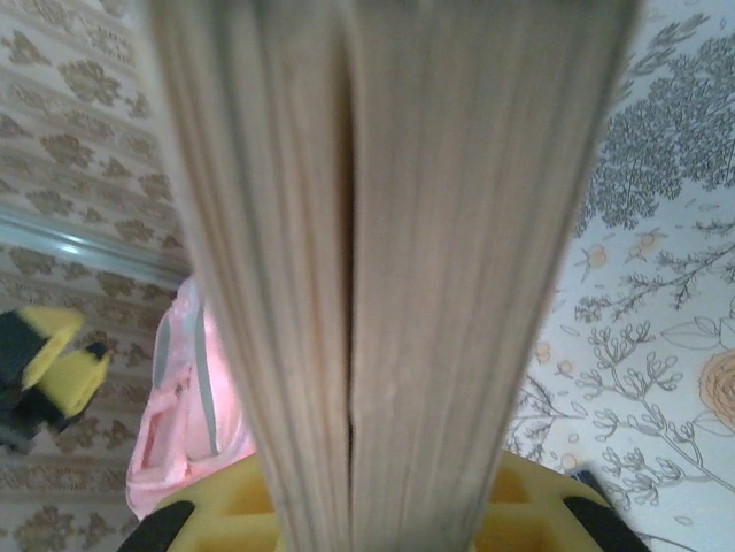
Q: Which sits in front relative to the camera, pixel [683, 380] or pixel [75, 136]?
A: pixel [683, 380]
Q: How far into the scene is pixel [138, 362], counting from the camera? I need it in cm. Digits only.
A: 82.0
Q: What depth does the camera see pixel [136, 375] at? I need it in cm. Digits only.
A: 80.7
